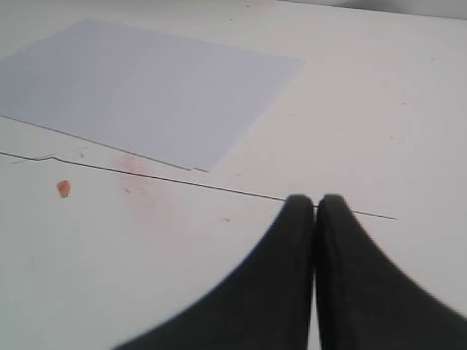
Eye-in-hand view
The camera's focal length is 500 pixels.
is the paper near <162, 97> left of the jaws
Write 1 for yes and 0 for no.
1
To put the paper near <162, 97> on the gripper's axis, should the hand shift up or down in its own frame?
Down.
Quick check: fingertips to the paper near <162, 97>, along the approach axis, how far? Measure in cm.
37 centimetres.
